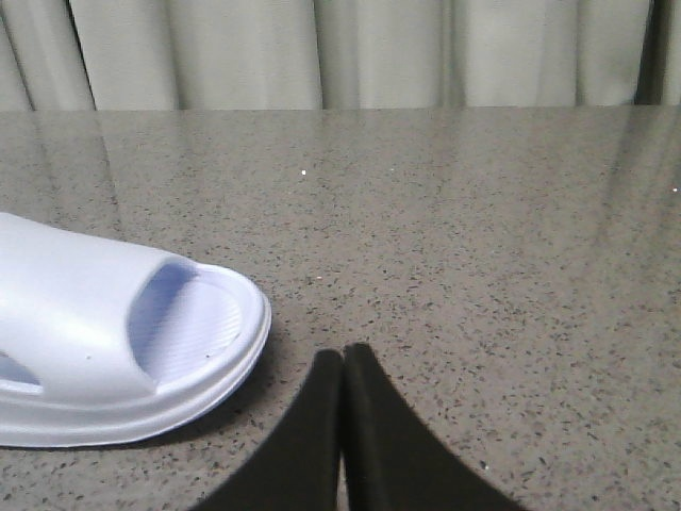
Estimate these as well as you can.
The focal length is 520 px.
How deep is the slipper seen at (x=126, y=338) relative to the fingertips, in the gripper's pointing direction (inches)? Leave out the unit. 2.4
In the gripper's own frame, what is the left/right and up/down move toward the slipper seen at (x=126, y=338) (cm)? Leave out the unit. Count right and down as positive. [-7.6, 2.3]
